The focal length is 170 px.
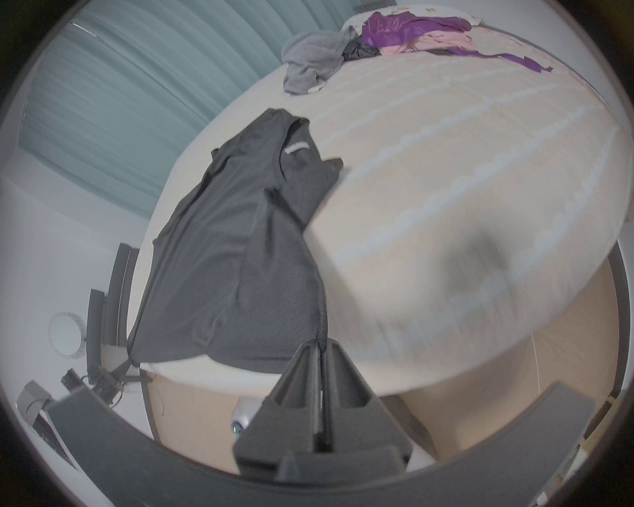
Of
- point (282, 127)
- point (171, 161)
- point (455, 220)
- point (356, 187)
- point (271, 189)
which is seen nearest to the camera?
point (455, 220)

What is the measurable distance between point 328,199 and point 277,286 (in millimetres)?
94

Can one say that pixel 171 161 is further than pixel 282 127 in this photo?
Yes

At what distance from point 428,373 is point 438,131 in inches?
8.51

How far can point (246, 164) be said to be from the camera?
0.251m

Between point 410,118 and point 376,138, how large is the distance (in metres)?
0.052

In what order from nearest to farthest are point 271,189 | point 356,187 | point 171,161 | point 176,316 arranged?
point 356,187 < point 271,189 < point 176,316 < point 171,161

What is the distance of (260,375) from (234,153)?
374 millimetres

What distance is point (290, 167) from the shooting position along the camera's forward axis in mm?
189

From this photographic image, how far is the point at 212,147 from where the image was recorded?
18.93 inches

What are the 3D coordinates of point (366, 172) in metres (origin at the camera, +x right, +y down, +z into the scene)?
(0.048, -0.080, 0.154)

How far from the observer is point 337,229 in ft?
0.486

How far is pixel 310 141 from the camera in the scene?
20.9 cm

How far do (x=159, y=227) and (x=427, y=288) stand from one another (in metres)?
0.792

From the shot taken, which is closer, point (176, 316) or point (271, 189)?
point (271, 189)

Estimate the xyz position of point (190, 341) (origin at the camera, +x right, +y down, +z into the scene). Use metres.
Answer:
(-0.170, 0.118, 0.182)

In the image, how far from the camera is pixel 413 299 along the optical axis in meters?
0.104

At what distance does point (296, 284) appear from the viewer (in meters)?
0.129

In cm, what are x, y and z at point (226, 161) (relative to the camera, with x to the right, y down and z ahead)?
(-18.4, -18.9, 29.8)

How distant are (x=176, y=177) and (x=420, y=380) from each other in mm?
1128

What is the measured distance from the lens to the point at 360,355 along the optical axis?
0.110 m

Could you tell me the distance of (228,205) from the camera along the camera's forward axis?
22.6cm

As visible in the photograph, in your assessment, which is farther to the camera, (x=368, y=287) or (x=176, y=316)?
(x=176, y=316)
